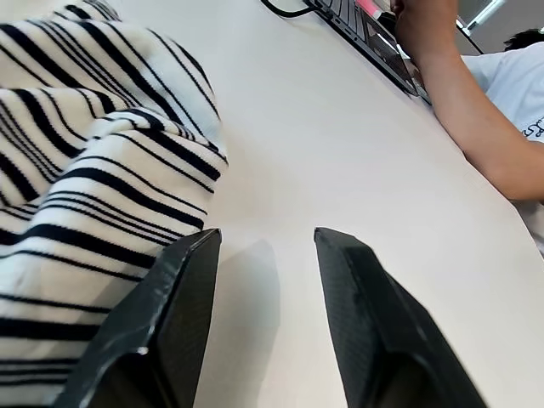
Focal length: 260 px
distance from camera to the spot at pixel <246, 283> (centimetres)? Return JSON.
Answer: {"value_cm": 10.7}
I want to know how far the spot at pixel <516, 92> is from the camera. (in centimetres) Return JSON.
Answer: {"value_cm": 52.6}
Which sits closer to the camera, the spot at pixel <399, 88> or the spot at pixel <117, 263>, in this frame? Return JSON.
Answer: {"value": "spot at pixel <117, 263>"}
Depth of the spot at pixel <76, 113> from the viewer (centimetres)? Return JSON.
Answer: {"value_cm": 9.0}
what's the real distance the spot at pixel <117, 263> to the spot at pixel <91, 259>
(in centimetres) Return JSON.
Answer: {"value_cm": 0.7}
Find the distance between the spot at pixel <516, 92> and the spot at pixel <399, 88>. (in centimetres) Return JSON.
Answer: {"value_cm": 33.4}
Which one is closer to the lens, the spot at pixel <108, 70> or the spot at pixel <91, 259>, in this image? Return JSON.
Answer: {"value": "spot at pixel <91, 259>"}
